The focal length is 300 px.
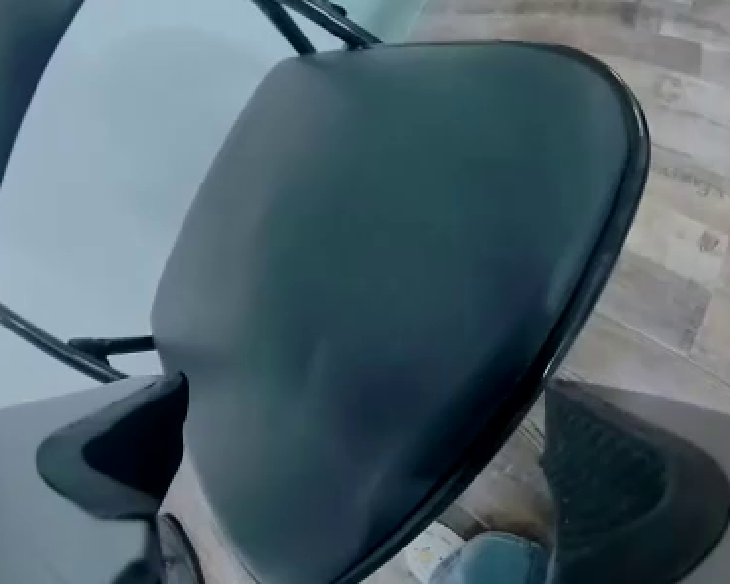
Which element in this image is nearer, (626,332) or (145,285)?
(626,332)

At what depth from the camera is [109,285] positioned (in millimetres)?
610

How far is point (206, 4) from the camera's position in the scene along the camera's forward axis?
407 millimetres

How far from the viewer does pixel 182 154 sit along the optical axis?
20.49 inches

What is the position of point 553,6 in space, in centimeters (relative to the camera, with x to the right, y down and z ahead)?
(47.0, -66.5, 45.1)

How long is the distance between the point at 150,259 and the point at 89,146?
29.4 cm

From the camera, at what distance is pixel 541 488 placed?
40.2 centimetres

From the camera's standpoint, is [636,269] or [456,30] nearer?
[636,269]

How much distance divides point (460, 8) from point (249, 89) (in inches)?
25.83

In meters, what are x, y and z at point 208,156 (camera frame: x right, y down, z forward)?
(-0.341, -0.283, 0.555)

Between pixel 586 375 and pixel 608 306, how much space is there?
4.41 inches

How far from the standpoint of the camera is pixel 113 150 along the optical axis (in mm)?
431

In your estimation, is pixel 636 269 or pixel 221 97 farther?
pixel 221 97

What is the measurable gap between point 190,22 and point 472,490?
1.032 metres

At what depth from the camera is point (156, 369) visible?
0.800m

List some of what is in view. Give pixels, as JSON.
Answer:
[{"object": "seat", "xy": [377, 275]}]

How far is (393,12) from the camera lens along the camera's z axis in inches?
25.60

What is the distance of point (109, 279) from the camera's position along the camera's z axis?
60.2cm
